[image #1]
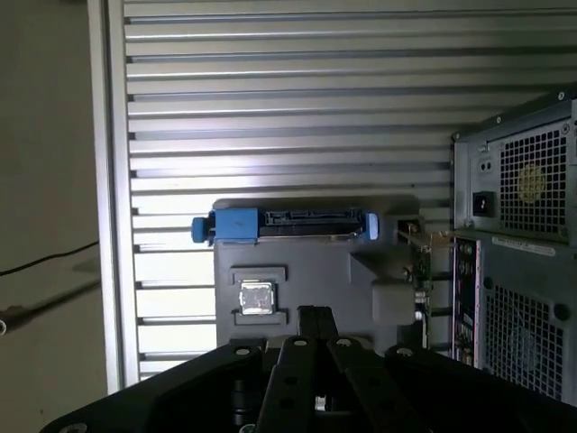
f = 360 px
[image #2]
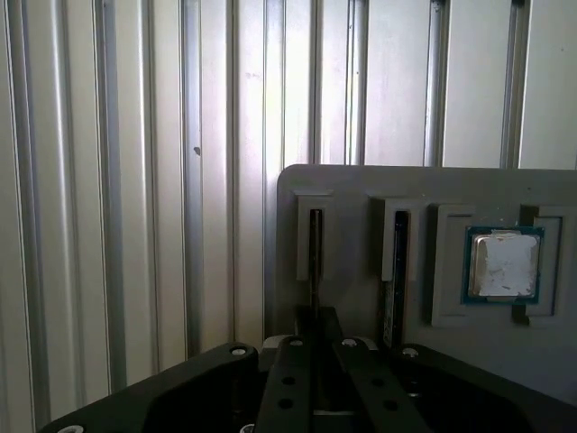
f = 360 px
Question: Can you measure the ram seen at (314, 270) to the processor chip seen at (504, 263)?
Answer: 3.4 inches

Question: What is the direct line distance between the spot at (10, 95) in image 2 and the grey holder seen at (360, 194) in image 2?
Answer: 6.8 inches

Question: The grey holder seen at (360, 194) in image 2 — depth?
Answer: 6.5 inches

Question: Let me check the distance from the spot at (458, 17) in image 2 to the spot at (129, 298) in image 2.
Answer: 8.3 inches

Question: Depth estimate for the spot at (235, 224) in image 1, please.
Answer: 8.6 inches

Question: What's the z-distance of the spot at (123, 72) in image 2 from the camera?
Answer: 6.6 inches

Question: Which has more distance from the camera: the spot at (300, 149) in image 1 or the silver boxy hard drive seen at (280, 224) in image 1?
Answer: the spot at (300, 149) in image 1

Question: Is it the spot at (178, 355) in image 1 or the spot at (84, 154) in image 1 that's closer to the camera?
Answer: the spot at (178, 355) in image 1

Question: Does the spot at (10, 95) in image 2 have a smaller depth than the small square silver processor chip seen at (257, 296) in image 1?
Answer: yes

